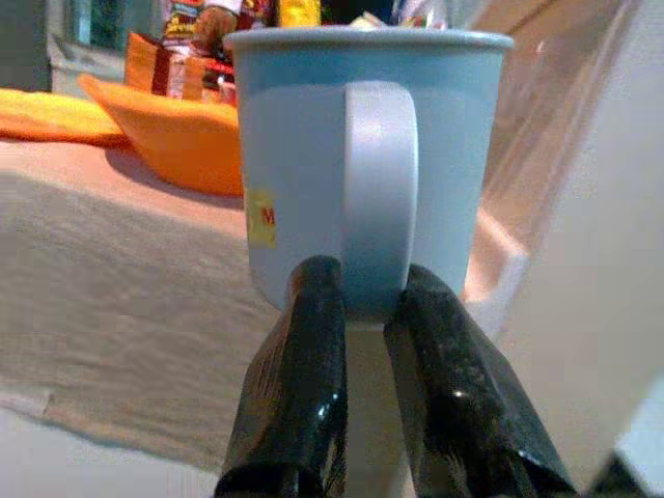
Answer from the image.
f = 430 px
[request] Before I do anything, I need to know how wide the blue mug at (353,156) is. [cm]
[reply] About 7.0 centimetres, judging by the image.
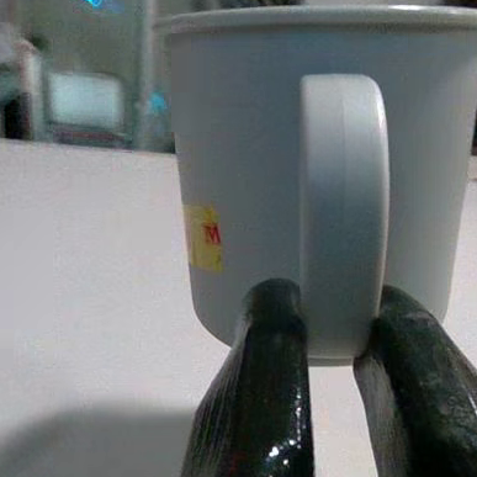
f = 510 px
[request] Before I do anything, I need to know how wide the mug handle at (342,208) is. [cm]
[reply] About 1.4 centimetres, judging by the image.
